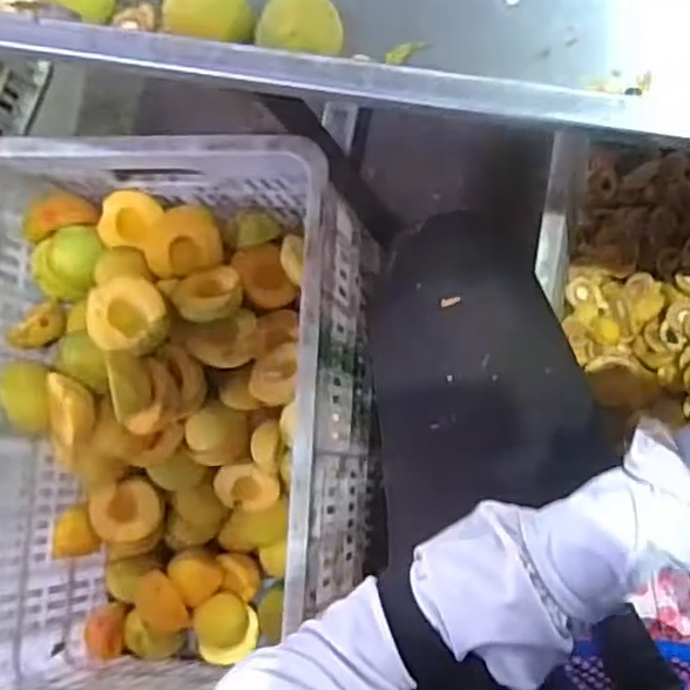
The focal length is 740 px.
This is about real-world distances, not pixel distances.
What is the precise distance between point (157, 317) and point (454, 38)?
14.92 inches

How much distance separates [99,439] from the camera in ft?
2.458

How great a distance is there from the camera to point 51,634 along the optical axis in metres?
0.830

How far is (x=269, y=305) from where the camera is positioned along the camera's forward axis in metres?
0.773

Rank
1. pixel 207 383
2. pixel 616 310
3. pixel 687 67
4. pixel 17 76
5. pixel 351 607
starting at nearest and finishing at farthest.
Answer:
1. pixel 351 607
2. pixel 687 67
3. pixel 616 310
4. pixel 207 383
5. pixel 17 76

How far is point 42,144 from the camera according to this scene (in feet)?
2.371

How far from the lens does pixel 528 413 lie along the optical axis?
1.525 feet

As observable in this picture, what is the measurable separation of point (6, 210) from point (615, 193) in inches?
23.53

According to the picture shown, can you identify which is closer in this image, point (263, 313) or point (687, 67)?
point (687, 67)

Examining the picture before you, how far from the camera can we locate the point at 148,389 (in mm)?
707

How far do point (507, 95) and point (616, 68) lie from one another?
0.299ft

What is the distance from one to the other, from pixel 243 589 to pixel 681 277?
0.569m

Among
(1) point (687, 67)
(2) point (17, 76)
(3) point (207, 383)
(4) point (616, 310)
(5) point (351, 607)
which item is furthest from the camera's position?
(2) point (17, 76)

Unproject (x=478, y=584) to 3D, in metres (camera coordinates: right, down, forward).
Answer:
(0.055, 0.100, 0.291)

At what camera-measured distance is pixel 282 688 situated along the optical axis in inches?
11.36

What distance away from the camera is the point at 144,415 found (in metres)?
0.704

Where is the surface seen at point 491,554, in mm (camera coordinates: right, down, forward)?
(63, 90, 300)

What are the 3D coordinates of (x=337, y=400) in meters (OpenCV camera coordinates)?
(-0.002, 0.057, 0.718)

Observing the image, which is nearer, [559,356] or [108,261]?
[559,356]

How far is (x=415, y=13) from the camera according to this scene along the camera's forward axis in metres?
0.503

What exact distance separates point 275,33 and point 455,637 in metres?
0.386

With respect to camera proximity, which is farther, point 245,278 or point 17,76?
point 17,76

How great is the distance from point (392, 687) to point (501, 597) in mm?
58
